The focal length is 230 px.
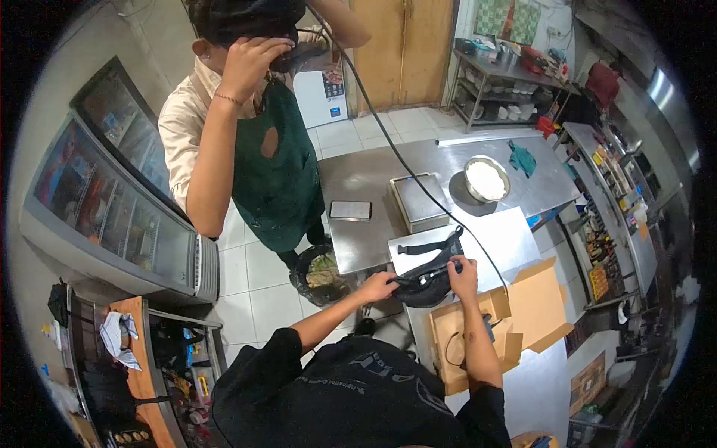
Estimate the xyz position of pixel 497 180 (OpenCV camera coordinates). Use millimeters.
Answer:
(630, -202, 879)

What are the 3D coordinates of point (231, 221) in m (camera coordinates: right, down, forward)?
(-1.093, -0.030, 1.777)

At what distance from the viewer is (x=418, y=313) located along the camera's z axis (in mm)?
649

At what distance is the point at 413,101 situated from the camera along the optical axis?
2236 mm

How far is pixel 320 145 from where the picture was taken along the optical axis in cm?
216.6

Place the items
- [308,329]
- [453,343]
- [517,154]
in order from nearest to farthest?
1. [308,329]
2. [453,343]
3. [517,154]

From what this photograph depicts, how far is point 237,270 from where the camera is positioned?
1.66m

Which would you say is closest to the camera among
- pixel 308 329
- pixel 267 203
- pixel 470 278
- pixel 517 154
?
pixel 308 329

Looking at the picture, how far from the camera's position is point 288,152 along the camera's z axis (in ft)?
2.17

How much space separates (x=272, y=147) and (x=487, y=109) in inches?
89.29

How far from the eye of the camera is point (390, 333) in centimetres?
135.6

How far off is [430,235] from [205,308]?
5.436ft

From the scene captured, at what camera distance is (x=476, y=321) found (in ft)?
1.51

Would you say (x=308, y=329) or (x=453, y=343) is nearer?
(x=308, y=329)

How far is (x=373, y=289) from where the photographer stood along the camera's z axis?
0.57m

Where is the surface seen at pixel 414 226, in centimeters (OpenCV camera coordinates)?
(21.0, 0.4, 82.4)

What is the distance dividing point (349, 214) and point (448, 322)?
0.54m

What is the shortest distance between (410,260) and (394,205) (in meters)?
0.26

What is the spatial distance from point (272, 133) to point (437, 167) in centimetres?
76.9

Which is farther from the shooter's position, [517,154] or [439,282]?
[517,154]

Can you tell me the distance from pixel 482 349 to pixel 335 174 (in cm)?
85.2

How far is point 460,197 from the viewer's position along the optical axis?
0.91 metres

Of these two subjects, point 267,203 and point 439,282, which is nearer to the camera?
point 439,282
